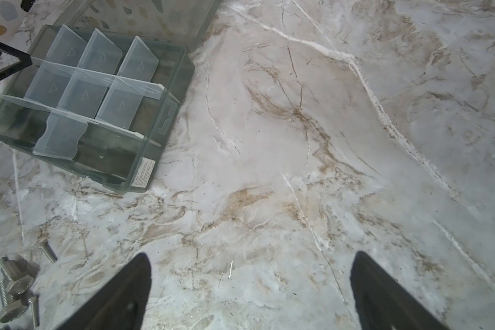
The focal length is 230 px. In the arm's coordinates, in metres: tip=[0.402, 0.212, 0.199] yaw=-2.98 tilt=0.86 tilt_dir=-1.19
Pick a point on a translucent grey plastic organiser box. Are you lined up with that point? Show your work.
Translucent grey plastic organiser box: at (133, 51)
Going straight down, the gripper lands at: (288, 242)
Gap right in the image ≈ -0.201 m
Gap up in the image ≈ 0.239 m
Image right, in the arm's axes = (cos(yaw), sin(yaw)) = (cos(-2.98), sin(-2.98)) = (-0.987, -0.161)
Image up, in the arm's axes = (-sin(yaw), cos(yaw)) = (0.161, -0.987)
Move = gap right * image right + gap up * image up = -0.201 * (-0.987, -0.161) + 0.239 * (0.161, -0.987) = (0.237, -0.204) m
Goal = tip + move = (0.402, 0.212) + (0.237, -0.204) = (0.639, 0.008) m
Distance to move = sqrt(0.237^2 + (-0.204)^2) = 0.313 m
Lined up (within 0.02 m)? 0.313 >= 0.02, so no
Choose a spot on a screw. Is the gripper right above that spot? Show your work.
Screw: at (45, 248)
Going straight down, the gripper lands at: (288, 242)
Gap right in the image ≈ -0.343 m
Gap up in the image ≈ -0.009 m
Image right, in the arm's axes = (cos(yaw), sin(yaw)) = (cos(-2.98), sin(-2.98)) = (-0.987, -0.161)
Image up, in the arm's axes = (-sin(yaw), cos(yaw)) = (0.161, -0.987)
Move = gap right * image right + gap up * image up = -0.343 * (-0.987, -0.161) + (-0.009) * (0.161, -0.987) = (0.337, 0.064) m
Goal = tip + move = (0.402, 0.212) + (0.337, 0.064) = (0.739, 0.276) m
Distance to move = sqrt(0.337^2 + 0.064^2) = 0.343 m
Lined up (within 0.02 m)? 0.343 >= 0.02, so no
